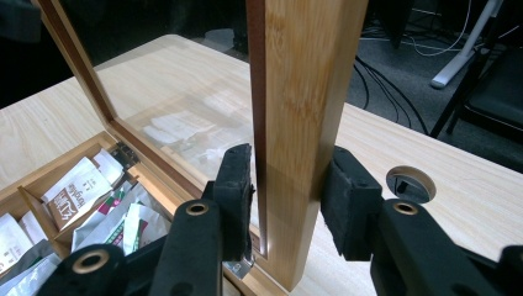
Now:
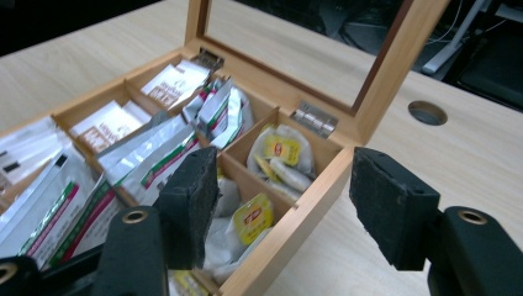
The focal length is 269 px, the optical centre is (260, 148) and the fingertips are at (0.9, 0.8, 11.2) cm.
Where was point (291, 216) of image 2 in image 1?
out of view
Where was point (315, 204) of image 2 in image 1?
out of view
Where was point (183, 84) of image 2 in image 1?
[92, 185]
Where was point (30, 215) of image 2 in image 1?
out of view
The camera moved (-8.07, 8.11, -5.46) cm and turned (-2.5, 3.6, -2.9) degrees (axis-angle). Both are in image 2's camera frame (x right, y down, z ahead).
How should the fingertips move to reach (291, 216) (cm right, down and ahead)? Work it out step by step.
In image 1: out of view, so can't triangulate
Depth ≈ 17.2 cm
Right of the camera = (x - centre x) · depth / focal length = (291 - 260) · 17.2 / 269 = 2.0 cm
Down from the camera = (y - centre y) · depth / focal length = (216 - 148) · 17.2 / 269 = 4.3 cm
Offset = (right, down, depth) - fingertips = (2.0, 4.3, 17.2) - (0.9, 0.8, 11.2) = (1.1, 3.5, 6.0) cm
Would the fingertips close on that exact spot? no
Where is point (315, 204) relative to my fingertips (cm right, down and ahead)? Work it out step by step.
In image 1: out of view, so can't triangulate
Depth ≈ 17.9 cm
Right of the camera = (x - centre x) · depth / focal length = (315 - 260) · 17.9 / 269 = 3.7 cm
Down from the camera = (y - centre y) · depth / focal length = (204 - 148) · 17.9 / 269 = 3.7 cm
Offset = (right, down, depth) - fingertips = (3.7, 3.7, 17.9) - (0.9, 0.8, 11.2) = (2.8, 2.9, 6.7) cm
Would the fingertips close on that exact spot? no
